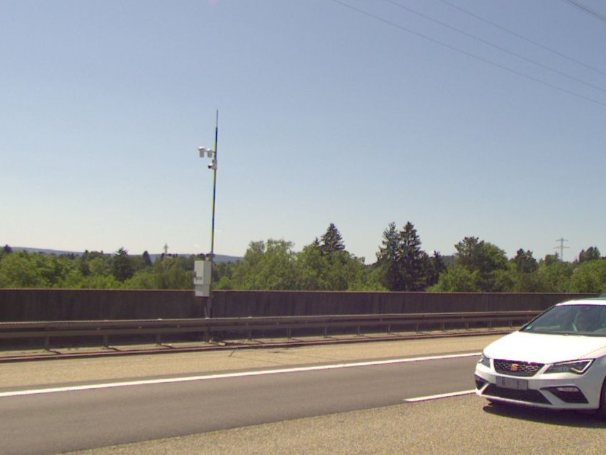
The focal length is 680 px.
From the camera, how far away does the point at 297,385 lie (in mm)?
10500

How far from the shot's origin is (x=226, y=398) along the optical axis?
30.0ft

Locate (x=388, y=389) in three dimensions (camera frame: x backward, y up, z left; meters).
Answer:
(-10.01, -2.33, -1.28)

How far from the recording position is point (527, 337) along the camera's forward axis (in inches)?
340

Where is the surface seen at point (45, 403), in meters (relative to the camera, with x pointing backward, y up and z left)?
(-8.82, -2.19, 3.34)

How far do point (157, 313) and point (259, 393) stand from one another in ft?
27.7

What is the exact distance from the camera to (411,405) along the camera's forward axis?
8.74 metres

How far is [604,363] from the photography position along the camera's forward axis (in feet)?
25.3

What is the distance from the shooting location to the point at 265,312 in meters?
19.7

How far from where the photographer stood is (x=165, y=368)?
12.8 m

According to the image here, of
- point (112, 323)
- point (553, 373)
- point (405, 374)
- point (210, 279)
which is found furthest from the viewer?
point (210, 279)

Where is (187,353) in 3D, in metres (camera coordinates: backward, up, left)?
(-15.81, -2.82, 2.68)

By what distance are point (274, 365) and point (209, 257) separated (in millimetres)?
5446

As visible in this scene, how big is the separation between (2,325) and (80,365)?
2069 millimetres

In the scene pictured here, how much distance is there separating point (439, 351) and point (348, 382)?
20.9 ft

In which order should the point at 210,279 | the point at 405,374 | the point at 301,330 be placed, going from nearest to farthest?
the point at 405,374 → the point at 210,279 → the point at 301,330

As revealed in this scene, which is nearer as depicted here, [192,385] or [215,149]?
[192,385]

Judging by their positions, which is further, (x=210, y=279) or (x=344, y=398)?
(x=210, y=279)

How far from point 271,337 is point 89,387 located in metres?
8.90

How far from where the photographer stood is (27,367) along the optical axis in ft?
42.8

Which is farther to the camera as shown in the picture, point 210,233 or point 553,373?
point 210,233

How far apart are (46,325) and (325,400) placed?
8.13 meters

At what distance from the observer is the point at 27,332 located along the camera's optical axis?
14.5 m
